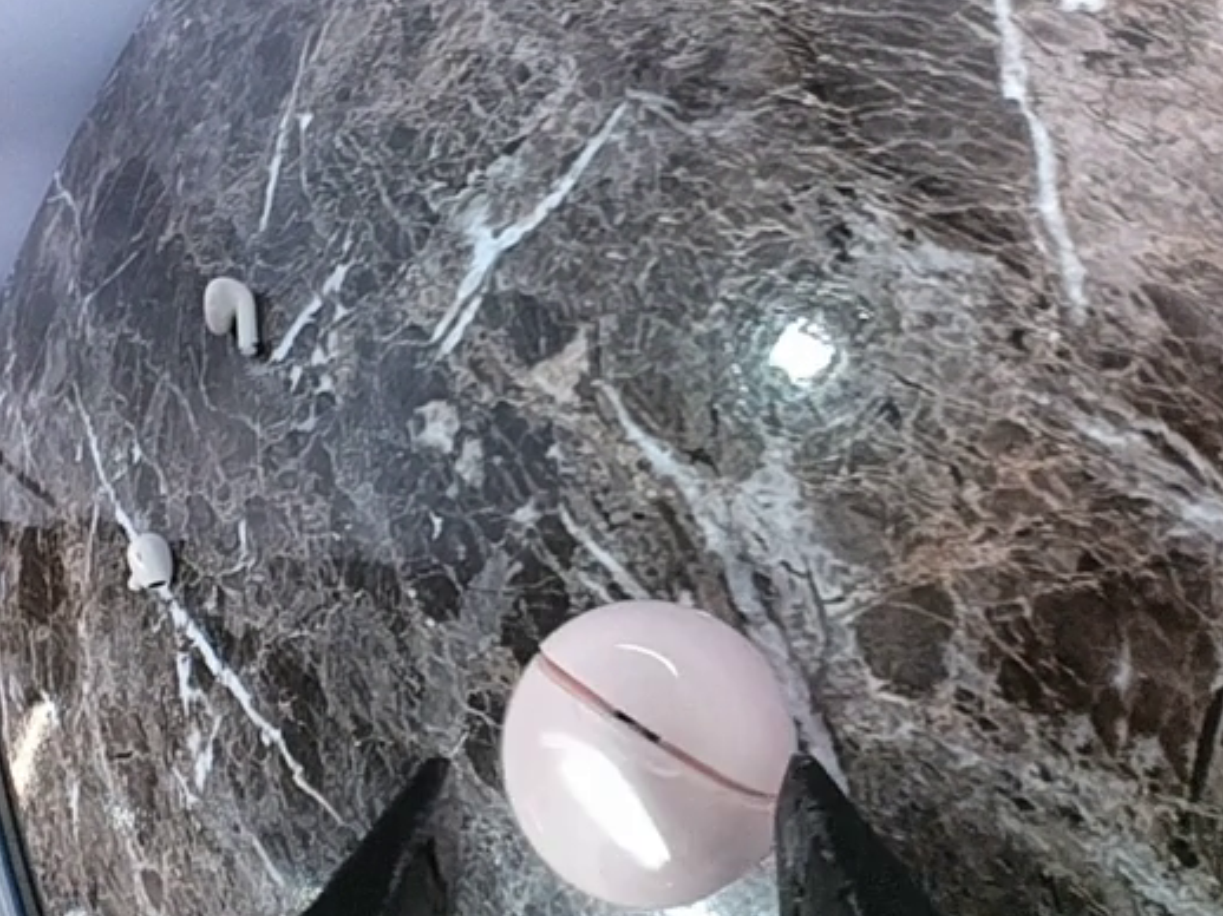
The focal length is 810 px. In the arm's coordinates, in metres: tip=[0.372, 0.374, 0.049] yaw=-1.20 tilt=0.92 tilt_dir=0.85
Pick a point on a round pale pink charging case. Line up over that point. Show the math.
Round pale pink charging case: at (650, 754)
Spot straight below the gripper: (674, 779)
Error right in the picture ≈ -0.004 m
Error up in the picture ≈ 0.004 m
Picture right, in the arm's axes = (cos(yaw), sin(yaw)) = (cos(-1.20), sin(-1.20)) = (0.362, -0.932)
Picture up, in the arm's axes = (-sin(yaw), cos(yaw)) = (0.932, 0.362)
Move = error right * picture right + error up * picture up = -0.004 * (0.362, -0.932) + 0.004 * (0.932, 0.362) = (0.002, 0.005) m
Goal = tip + move = (0.372, 0.374) + (0.002, 0.005) = (0.374, 0.379) m
Distance to move = sqrt(0.002^2 + 0.005^2) = 0.005 m
Lined up before moving (within 0.02 m)? 0.005 < 0.02, so yes
